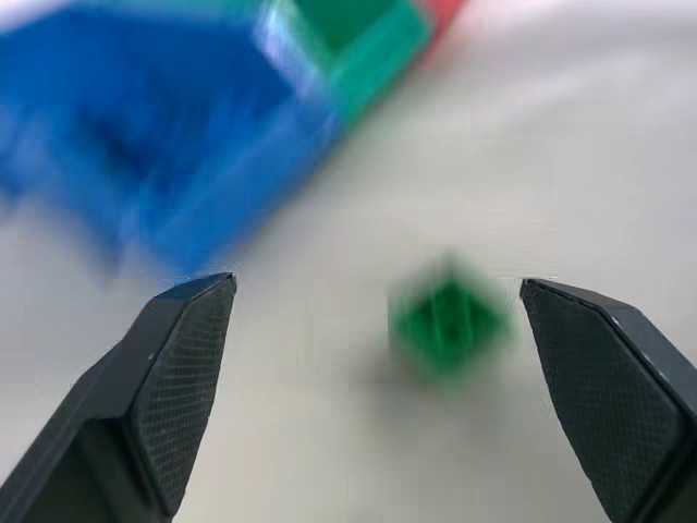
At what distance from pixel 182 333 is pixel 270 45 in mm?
166

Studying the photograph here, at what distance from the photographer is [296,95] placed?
0.200m

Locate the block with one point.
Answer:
(447, 319)

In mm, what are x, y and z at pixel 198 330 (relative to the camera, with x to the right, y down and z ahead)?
(-27, 12, 77)

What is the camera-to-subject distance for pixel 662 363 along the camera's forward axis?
0.204 ft

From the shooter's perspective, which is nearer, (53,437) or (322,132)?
(53,437)

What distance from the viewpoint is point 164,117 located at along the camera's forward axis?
0.859ft

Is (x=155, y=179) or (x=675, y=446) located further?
(x=155, y=179)

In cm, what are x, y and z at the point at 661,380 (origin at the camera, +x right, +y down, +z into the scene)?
(4.4, 1.7, 6.0)

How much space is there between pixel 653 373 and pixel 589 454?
22 millimetres

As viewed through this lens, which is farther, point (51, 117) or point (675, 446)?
point (51, 117)

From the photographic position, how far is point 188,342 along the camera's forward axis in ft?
0.239

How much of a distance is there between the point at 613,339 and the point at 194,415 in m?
0.072

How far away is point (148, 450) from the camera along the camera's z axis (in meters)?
0.060

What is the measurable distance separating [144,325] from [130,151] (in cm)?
21.8

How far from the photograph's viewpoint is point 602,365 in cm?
7.1

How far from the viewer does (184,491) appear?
7.1 centimetres

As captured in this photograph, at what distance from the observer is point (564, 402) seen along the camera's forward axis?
0.273 feet
